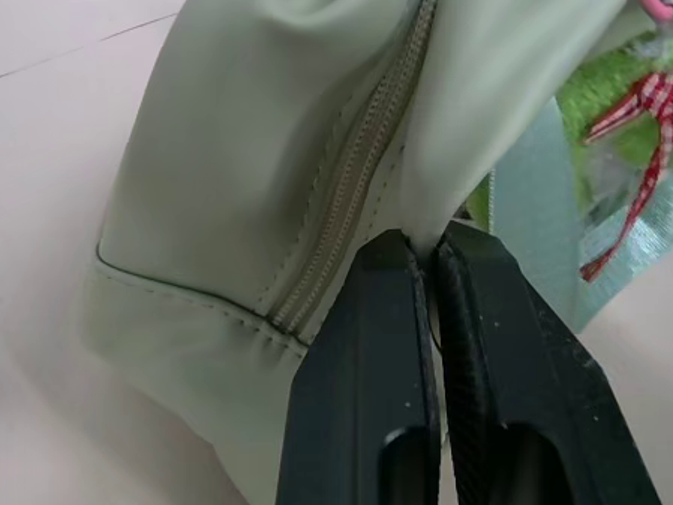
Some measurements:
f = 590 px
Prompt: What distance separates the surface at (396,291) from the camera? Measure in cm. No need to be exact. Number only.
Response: 7

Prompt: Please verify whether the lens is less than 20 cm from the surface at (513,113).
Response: yes

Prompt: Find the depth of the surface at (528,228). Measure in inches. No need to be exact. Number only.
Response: 5

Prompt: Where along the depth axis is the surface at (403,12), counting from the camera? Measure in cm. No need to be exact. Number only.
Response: 9

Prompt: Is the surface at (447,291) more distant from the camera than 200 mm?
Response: no

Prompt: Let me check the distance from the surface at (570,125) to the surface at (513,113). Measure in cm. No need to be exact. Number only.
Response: 6

